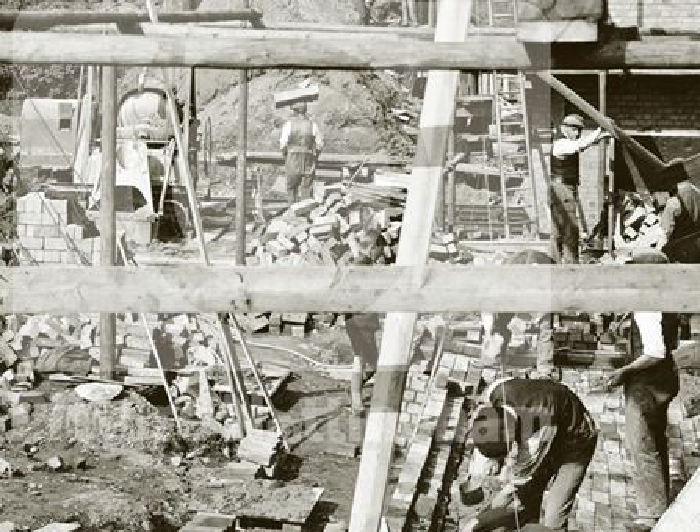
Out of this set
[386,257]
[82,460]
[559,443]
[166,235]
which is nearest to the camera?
[559,443]

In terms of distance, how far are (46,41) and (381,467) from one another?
187cm

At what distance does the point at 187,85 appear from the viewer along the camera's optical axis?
1731 cm

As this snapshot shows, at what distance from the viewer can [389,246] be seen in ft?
49.1

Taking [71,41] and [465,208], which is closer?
[71,41]

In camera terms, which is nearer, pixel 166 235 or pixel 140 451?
pixel 140 451

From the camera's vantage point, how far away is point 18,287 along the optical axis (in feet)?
13.3

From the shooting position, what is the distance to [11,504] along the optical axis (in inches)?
326

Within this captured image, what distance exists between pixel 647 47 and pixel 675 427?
6.22 meters

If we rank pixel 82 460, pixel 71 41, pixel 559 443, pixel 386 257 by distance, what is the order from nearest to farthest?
pixel 71 41 → pixel 559 443 → pixel 82 460 → pixel 386 257

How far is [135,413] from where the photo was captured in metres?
10.0

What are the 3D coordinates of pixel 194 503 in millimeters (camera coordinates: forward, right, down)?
(8466, -1054, 1602)

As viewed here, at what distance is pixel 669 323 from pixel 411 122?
56.6ft

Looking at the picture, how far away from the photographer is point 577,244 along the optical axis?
1258 centimetres

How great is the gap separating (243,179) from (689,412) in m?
6.04

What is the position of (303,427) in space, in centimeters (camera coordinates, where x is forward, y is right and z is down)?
(1034, -39, 133)

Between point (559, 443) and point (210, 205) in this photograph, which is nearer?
point (559, 443)

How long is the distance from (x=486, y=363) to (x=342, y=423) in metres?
1.66

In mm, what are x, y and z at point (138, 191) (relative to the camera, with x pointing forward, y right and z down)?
(17702, -3044, -1071)

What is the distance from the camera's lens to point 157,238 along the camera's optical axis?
17383 mm

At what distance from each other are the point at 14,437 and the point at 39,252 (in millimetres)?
5301

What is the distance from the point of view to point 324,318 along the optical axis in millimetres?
13873

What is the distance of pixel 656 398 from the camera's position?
7791mm
